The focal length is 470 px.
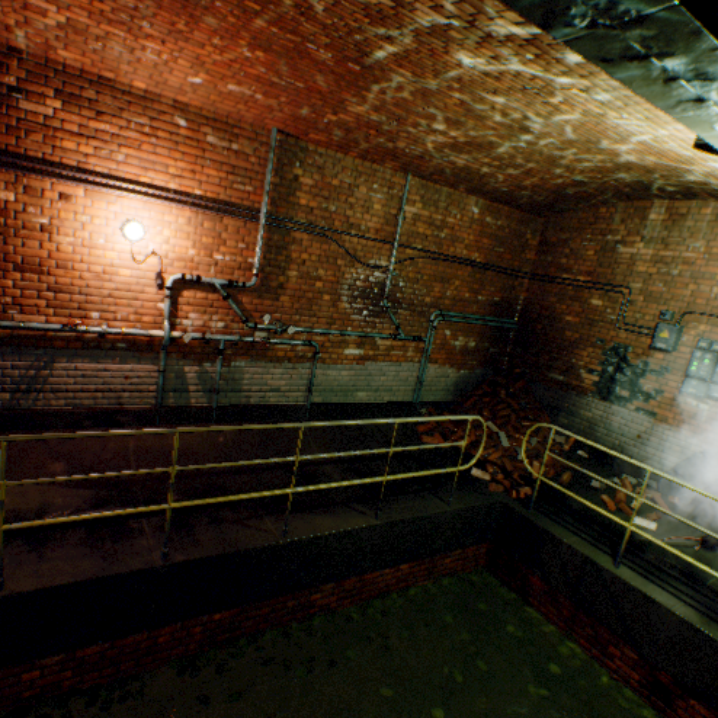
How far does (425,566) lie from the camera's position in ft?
21.4

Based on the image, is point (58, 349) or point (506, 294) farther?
point (506, 294)

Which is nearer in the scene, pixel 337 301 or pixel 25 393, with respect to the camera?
pixel 25 393

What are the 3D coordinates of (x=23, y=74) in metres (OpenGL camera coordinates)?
(-3.35, 2.84, -4.54)

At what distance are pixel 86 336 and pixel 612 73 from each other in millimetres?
5608

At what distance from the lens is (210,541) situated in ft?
15.4

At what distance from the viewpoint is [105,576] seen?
3980mm

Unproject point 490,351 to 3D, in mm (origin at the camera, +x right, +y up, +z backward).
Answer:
(2634, 160, -9486)

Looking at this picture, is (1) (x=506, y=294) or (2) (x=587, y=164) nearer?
(2) (x=587, y=164)

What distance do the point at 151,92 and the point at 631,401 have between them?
813 cm

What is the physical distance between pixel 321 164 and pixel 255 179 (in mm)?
1019

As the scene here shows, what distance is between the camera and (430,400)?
352 inches

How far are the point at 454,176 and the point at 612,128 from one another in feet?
9.65

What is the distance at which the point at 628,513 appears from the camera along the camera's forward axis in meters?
6.83

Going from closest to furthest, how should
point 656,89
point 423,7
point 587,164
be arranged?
point 656,89 < point 423,7 < point 587,164

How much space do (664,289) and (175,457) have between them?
7.45 m

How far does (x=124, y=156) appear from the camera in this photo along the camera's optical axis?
5.18m

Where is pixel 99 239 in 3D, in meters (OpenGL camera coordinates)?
(-3.00, 1.38, -5.26)

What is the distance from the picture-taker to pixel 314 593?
5506 millimetres

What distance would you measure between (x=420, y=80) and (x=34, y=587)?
560 cm

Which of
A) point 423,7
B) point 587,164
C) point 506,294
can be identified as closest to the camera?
point 423,7

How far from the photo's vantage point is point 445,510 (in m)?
6.32

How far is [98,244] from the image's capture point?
207 inches
